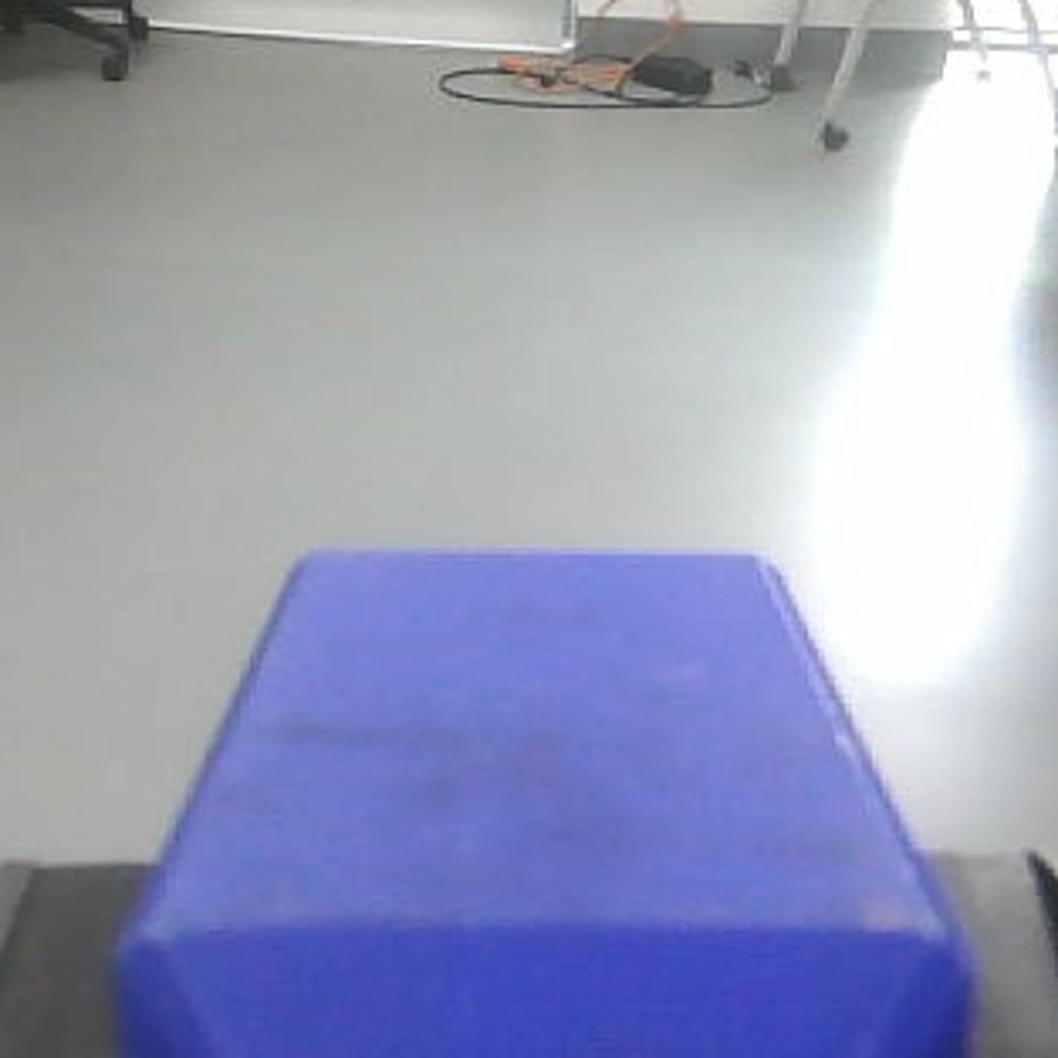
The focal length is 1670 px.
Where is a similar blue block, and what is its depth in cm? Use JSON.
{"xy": [545, 968], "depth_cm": 7.6}
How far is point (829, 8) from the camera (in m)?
3.860
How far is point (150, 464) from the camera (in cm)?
220.4
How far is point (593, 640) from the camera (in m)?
0.107
